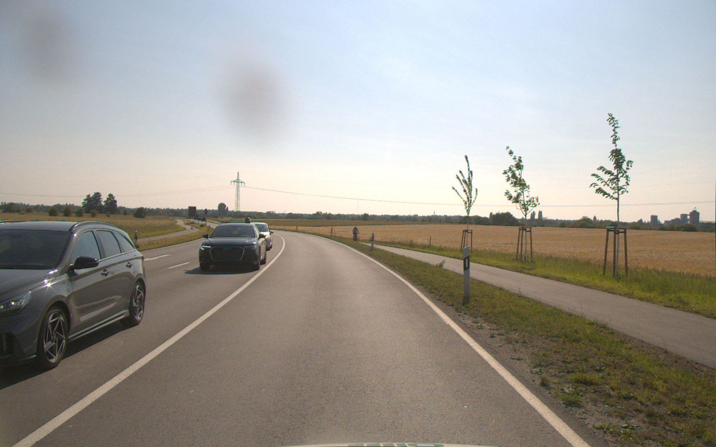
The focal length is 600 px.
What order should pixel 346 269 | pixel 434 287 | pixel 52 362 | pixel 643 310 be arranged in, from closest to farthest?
1. pixel 52 362
2. pixel 643 310
3. pixel 434 287
4. pixel 346 269

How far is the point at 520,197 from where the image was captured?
104 feet

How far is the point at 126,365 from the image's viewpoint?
6372 mm

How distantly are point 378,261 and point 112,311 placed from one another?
53.4 ft

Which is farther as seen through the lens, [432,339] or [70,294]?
[432,339]

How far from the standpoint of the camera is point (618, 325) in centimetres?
1021

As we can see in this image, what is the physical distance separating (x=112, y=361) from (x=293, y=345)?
6.80 ft

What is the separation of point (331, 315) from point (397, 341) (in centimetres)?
231

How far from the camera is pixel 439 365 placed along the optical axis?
21.9 feet

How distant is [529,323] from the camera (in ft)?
30.3

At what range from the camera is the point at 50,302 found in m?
6.17

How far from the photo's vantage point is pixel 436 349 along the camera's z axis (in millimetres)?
7356

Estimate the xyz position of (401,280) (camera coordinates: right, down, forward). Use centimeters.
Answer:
(98, 153, 1591)

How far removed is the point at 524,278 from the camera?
799 inches

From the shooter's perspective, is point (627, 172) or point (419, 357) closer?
point (419, 357)

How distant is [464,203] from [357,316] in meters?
31.8

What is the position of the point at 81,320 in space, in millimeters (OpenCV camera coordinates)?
(-3225, 1100, 6878)

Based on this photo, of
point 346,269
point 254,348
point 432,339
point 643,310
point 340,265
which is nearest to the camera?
point 254,348

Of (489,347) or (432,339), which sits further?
(432,339)

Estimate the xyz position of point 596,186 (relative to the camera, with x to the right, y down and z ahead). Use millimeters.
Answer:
(8507, -1164, 22006)

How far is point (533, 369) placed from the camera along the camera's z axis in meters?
6.47

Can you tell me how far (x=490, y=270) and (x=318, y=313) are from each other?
14.4 m

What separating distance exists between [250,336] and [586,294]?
10.3m
